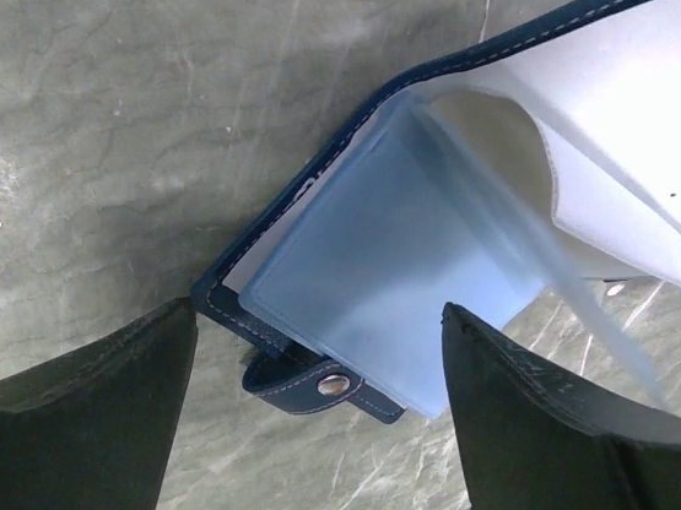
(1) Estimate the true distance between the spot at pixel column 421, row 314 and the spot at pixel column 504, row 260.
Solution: About 0.030m apart.
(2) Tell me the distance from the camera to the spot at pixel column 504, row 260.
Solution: That's 0.160m.
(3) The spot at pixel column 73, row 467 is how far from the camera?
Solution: Its depth is about 0.082m.
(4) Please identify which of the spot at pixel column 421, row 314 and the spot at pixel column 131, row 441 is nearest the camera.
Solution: Closer: the spot at pixel column 131, row 441
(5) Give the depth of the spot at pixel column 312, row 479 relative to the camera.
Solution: The spot at pixel column 312, row 479 sits about 0.219m away.
